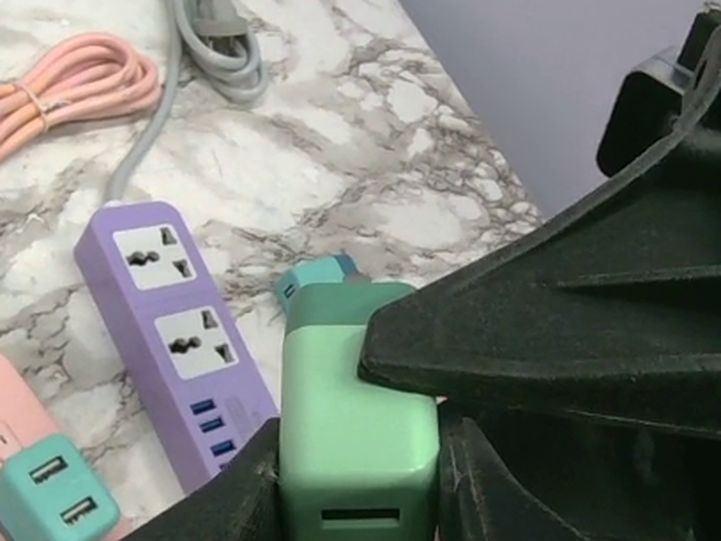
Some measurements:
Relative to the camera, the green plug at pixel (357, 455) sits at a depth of 119 mm.
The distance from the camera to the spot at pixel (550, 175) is 700 mm.
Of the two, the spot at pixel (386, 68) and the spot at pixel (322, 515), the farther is the spot at pixel (386, 68).
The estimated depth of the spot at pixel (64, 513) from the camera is 263 mm.
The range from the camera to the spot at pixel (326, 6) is 642 mm.
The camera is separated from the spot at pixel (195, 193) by 466 mm.
